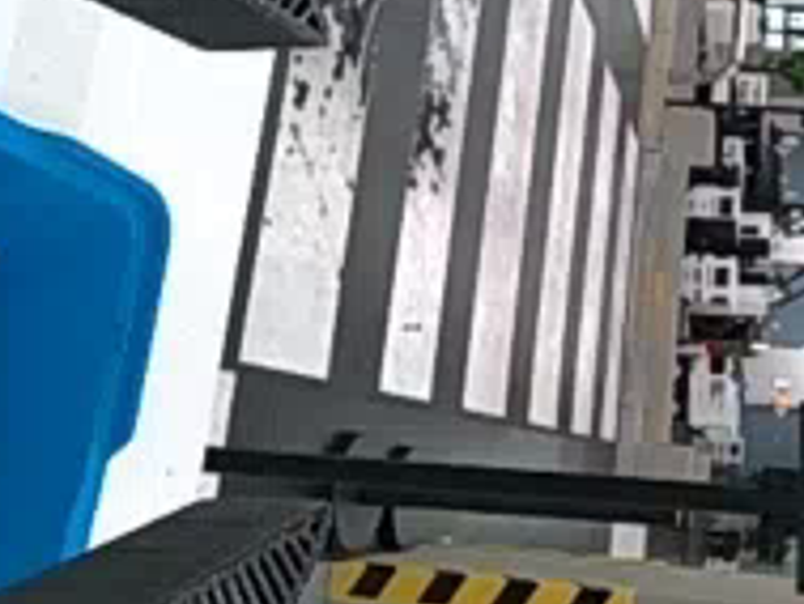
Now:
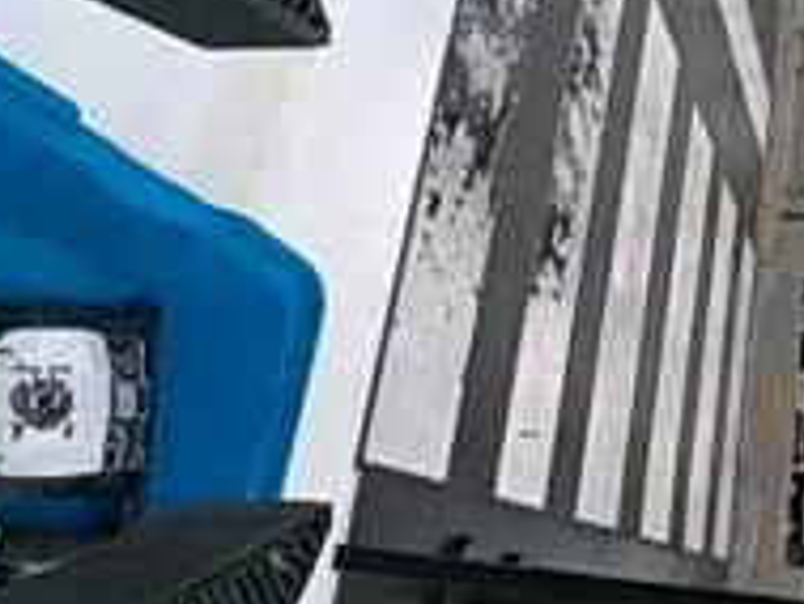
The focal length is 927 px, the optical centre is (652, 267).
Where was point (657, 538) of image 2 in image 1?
[545, 423]
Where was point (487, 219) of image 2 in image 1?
[359, 109]
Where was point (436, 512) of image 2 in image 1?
[318, 410]
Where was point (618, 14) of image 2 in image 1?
out of view
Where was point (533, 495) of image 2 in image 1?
[420, 388]
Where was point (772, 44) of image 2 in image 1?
out of view
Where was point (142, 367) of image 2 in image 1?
out of view
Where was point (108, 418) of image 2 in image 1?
out of view
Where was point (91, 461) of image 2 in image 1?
out of view
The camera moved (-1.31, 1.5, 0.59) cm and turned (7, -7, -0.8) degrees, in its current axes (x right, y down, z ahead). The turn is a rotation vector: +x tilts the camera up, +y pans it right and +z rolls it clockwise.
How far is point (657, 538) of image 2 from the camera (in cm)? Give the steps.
Same point in image 1: (545, 423)
Lens distortion: small
With the camera's turn undone = (545, 423) rotated by (-7, 7, 0.8) degrees = (654, 540)
Shift in x = 654 − 657 = -3 px, too small to triangulate
Depth by eye ≈ 451.8 cm
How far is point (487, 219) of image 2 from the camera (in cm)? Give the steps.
Same point in image 1: (359, 109)
Lens distortion: small
With the camera's turn undone = (359, 109) rotated by (-7, 7, 0.8) degrees = (484, 224)
Shift in y = 224 − 219 = 5 px, too small to triangulate
Depth by eye ≈ 252.5 cm
